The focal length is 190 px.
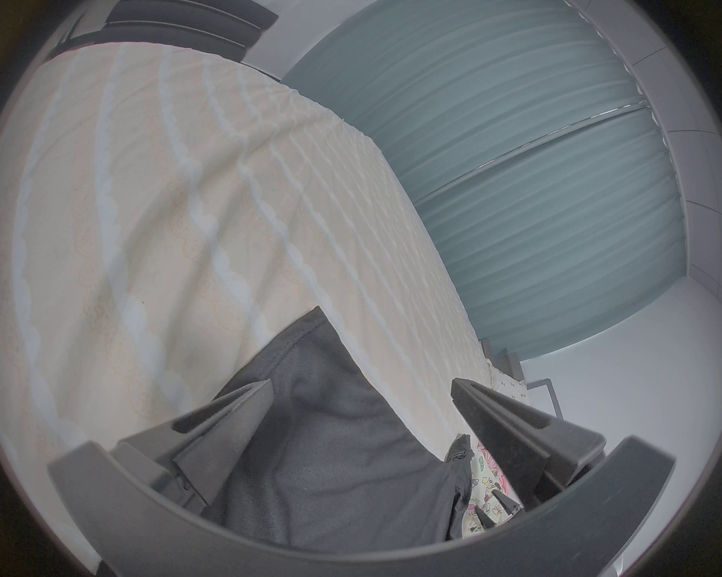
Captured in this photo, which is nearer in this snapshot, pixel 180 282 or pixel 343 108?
pixel 180 282

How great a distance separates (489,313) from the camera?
1401mm

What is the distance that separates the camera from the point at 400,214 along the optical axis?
65.1 centimetres

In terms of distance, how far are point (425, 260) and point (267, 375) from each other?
65.2 centimetres

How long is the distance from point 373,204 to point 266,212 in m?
0.329

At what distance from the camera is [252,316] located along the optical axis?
0.445 ft

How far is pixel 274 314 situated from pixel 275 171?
0.607 feet

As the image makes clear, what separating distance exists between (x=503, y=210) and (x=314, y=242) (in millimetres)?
1398

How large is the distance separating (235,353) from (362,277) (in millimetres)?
202

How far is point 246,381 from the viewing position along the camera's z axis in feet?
0.358

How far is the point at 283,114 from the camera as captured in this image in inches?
10.83

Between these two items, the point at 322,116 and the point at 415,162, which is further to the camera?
the point at 415,162

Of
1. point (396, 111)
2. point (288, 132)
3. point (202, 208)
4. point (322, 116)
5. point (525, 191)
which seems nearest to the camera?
point (202, 208)

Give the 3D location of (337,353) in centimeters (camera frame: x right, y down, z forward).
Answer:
(-2.3, 6.3, 18.4)

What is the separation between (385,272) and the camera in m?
0.356

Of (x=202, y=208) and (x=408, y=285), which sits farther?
(x=408, y=285)

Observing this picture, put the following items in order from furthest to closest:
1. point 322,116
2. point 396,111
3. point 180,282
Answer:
point 396,111
point 322,116
point 180,282

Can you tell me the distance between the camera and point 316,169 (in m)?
0.300

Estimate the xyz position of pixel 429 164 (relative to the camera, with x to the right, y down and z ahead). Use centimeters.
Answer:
(46.8, -83.9, 114.7)

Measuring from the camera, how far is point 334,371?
174 mm

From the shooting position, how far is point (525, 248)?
3.600 ft

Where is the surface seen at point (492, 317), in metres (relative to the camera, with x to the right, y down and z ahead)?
(1.081, 0.239, 1.402)

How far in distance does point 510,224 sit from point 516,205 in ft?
0.441
